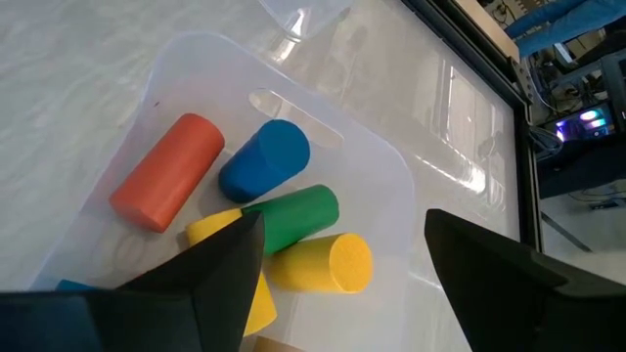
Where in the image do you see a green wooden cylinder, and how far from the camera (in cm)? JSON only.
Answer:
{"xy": [297, 217], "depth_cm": 18.7}

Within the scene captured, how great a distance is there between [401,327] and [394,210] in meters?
0.094

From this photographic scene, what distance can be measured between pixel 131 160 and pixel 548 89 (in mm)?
3740

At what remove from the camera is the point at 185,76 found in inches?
8.32

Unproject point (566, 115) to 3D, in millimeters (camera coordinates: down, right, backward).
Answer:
(-491, 2052, -2519)

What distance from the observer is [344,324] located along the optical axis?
222 millimetres

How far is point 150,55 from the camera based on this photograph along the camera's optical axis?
0.202m

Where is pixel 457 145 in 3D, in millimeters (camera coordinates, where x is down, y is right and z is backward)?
(-38, 173, -374)

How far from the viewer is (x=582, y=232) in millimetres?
2578

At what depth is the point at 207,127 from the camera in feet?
0.570

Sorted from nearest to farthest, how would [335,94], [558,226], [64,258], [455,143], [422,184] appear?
1. [64,258]
2. [335,94]
3. [422,184]
4. [455,143]
5. [558,226]

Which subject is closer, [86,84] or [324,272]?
[324,272]

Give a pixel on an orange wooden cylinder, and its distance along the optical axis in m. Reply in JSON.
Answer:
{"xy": [167, 171], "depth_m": 0.153}

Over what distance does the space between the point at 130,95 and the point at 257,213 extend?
139mm

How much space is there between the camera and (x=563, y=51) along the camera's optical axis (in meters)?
3.078

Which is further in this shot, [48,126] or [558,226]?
[558,226]

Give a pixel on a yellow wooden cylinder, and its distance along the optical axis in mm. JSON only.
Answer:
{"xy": [321, 264], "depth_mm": 156}

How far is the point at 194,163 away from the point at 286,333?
11.8cm

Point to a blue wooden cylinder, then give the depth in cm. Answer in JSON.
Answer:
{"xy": [264, 160], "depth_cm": 15.1}

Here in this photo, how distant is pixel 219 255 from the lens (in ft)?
0.240

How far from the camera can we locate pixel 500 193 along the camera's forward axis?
0.395m
